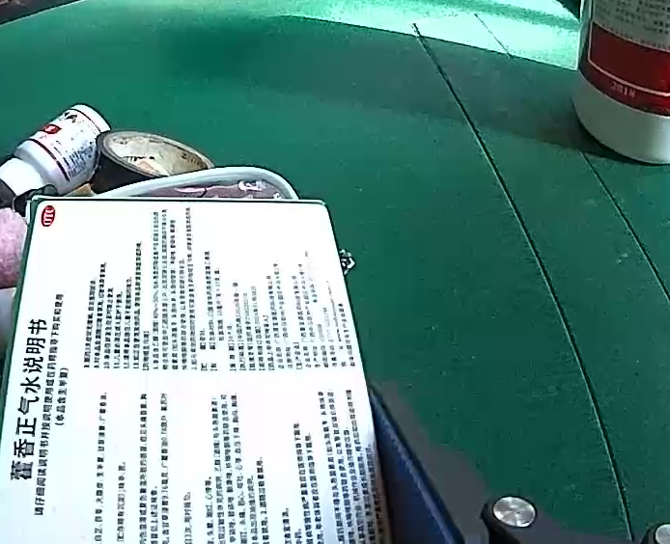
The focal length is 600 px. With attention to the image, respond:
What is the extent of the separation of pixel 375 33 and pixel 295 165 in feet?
0.485

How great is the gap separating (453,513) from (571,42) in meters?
0.355

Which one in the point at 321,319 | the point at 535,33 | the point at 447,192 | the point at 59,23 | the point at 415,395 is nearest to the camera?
the point at 321,319

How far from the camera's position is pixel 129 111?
0.344 metres

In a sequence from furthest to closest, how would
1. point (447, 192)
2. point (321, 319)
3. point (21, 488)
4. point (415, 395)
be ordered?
point (447, 192) > point (415, 395) > point (321, 319) > point (21, 488)

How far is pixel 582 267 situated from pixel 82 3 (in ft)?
1.668

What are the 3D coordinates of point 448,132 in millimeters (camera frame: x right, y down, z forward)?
(60, -69, 297)

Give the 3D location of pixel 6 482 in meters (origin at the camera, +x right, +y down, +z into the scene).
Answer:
(-0.051, 0.036, 0.082)

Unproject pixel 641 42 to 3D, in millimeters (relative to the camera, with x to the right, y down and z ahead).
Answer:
(143, -96, 227)

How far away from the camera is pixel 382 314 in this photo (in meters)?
0.224

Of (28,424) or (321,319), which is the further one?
(321,319)

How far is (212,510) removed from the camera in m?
0.090

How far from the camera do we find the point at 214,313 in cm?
11.3

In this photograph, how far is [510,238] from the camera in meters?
0.244

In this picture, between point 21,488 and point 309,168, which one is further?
point 309,168

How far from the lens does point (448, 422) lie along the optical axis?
0.191 m

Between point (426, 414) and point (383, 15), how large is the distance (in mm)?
303

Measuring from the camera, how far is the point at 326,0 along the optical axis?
426 mm

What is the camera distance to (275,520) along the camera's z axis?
0.092 m

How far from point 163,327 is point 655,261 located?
0.208 m

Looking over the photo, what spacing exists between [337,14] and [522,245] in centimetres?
24.8

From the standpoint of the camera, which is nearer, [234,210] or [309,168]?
[234,210]

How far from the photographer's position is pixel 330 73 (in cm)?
34.7
